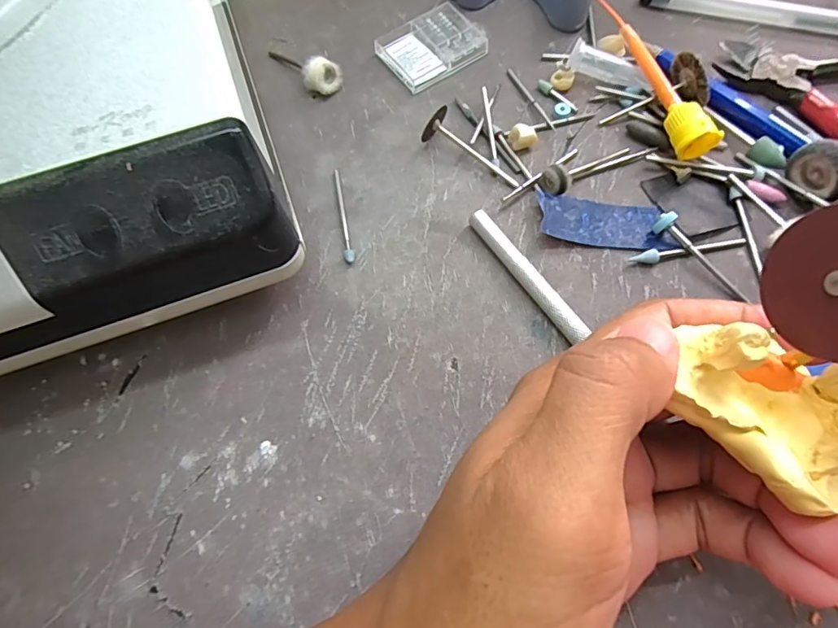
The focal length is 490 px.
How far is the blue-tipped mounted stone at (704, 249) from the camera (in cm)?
19.1
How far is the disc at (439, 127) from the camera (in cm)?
20.7
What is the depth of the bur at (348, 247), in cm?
20.2
